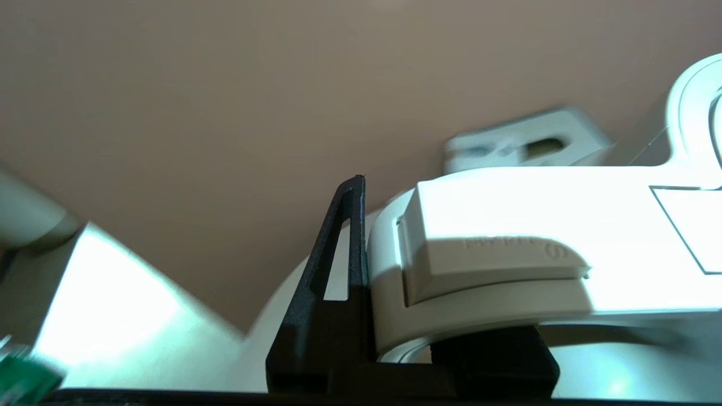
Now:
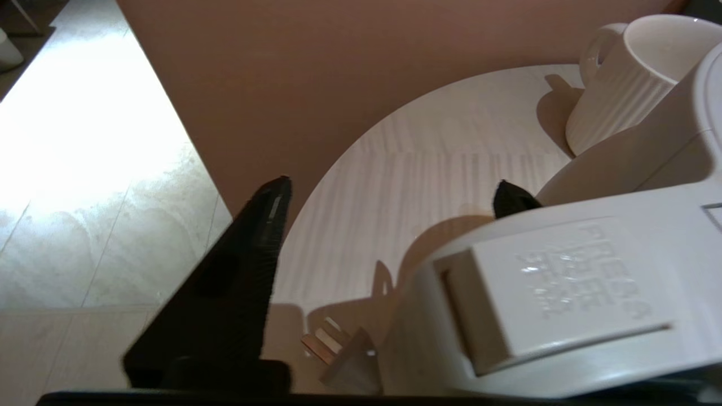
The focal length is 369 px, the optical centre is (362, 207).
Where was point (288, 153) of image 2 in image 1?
[252, 295]
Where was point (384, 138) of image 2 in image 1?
[281, 299]
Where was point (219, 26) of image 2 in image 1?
[175, 250]
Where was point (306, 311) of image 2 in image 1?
out of view
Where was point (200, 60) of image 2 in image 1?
[172, 267]
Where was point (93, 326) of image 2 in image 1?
out of view
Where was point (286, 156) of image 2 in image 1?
[252, 297]
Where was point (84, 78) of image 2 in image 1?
hidden
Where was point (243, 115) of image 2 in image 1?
[211, 284]
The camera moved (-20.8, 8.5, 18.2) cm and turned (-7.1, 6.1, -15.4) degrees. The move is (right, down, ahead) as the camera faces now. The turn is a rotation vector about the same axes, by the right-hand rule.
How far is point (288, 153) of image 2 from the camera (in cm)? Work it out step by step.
In image 1: (252, 295)
Lens distortion: small
Corrected for the turn = (252, 295) rotated by (7.1, -6.1, 15.4) degrees = (196, 213)
Shift in x = 196 - 288 = -92 px
Pixels from centre = 196 - 362 = -166 px
Depth = (focal length * move right - pixels from centre * move ahead) / shift = (369 * (-20.8) - (-166) * 18.2) / (-92) = (-7675.2 - (-3021.2)) / (-92) = -4654 / (-92) = 50.6 cm
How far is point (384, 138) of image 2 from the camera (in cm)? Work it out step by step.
In image 1: (281, 299)
Lens distortion: small
Corrected for the turn = (281, 299) rotated by (7.1, -6.1, 15.4) degrees = (225, 224)
Shift in x = 225 - 384 = -159 px
Pixels from centre = 225 - 362 = -137 px
Depth = (focal length * move right - pixels from centre * move ahead) / shift = (369 * (-20.8) - (-137) * 18.2) / (-159) = (-7675.2 - (-2493.4)) / (-159) = -5181.8 / (-159) = 32.6 cm
